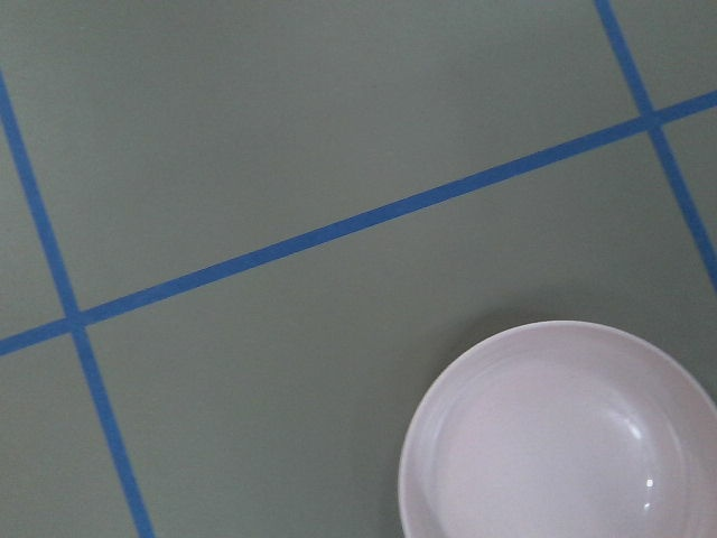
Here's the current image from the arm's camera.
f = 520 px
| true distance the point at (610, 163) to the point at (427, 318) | 0.158 meters |
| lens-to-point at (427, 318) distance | 0.336 meters |
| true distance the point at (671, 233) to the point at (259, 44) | 0.300 meters |
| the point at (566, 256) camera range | 0.338 meters |
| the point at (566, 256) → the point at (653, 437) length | 0.120 meters |
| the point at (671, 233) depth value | 0.338 meters |
